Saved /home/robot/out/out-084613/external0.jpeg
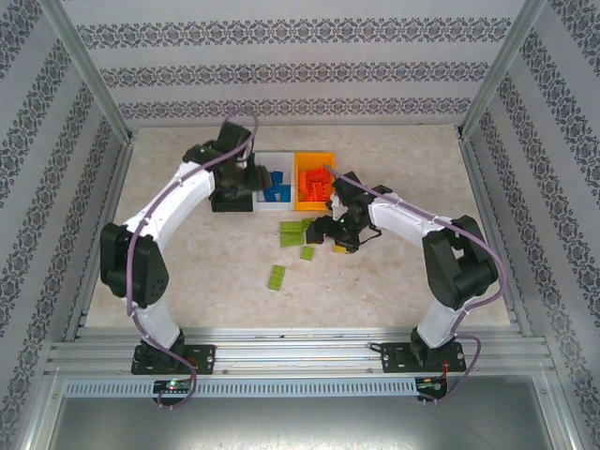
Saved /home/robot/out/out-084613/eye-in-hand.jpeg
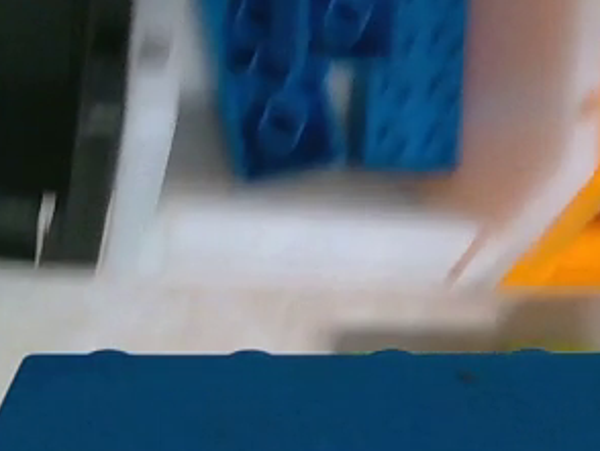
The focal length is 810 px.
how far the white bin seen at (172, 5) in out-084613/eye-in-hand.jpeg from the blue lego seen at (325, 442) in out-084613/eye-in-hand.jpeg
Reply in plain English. The blue lego seen at (325, 442) in out-084613/eye-in-hand.jpeg lies at a distance from the white bin seen at (172, 5) in out-084613/eye-in-hand.jpeg of about 12.3 cm.
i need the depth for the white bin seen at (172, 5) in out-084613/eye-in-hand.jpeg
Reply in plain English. Along the camera's viewing axis, the white bin seen at (172, 5) in out-084613/eye-in-hand.jpeg is 17.3 cm out.
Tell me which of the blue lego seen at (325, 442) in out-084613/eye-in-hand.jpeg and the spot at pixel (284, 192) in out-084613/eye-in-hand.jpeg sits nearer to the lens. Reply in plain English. Of the blue lego seen at (325, 442) in out-084613/eye-in-hand.jpeg and the spot at pixel (284, 192) in out-084613/eye-in-hand.jpeg, the lower depth value goes to the blue lego seen at (325, 442) in out-084613/eye-in-hand.jpeg.
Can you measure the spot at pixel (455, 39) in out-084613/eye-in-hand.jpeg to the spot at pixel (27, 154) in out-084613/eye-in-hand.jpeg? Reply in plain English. The spot at pixel (27, 154) in out-084613/eye-in-hand.jpeg lies at a distance from the spot at pixel (455, 39) in out-084613/eye-in-hand.jpeg of about 13.7 cm.
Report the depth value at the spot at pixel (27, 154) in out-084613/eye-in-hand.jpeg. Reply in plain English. The camera sees the spot at pixel (27, 154) in out-084613/eye-in-hand.jpeg at a depth of 24.0 cm.
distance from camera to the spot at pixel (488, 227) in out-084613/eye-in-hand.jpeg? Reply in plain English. From where the picture was taken, the spot at pixel (488, 227) in out-084613/eye-in-hand.jpeg is about 23.4 cm away.
